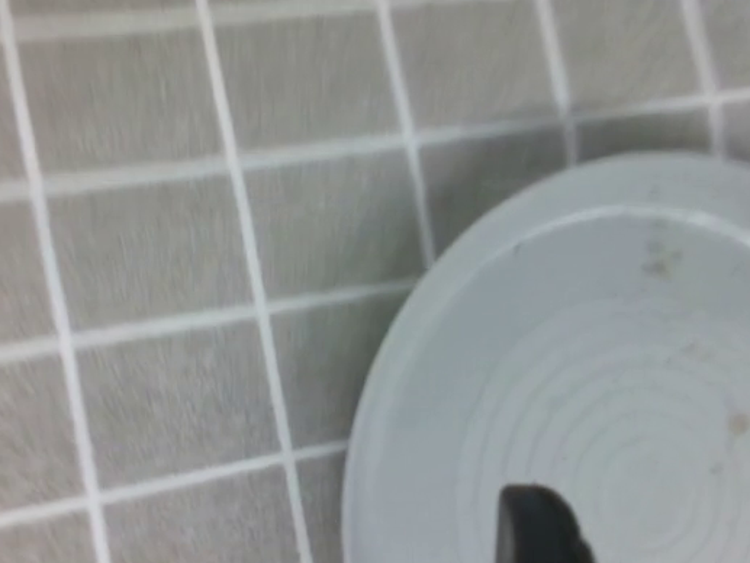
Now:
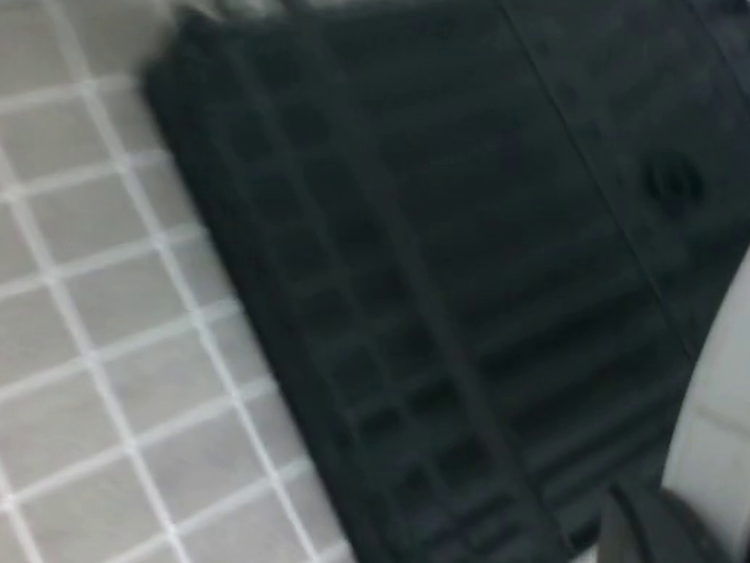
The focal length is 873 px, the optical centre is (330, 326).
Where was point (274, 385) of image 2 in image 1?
out of view
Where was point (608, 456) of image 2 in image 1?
out of view
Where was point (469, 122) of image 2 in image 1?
out of view
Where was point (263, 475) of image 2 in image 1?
out of view
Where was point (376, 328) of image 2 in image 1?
out of view
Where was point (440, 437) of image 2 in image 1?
out of view
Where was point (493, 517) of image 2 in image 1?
out of view
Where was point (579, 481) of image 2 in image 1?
out of view
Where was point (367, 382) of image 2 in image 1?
out of view
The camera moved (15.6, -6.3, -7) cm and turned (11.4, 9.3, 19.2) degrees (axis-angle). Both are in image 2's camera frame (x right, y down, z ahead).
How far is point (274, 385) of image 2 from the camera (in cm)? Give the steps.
In image 1: out of view, so can't triangulate
Depth ≈ 40.5 cm
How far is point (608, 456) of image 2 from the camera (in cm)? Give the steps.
In image 1: out of view, so can't triangulate
Depth ≈ 43.6 cm
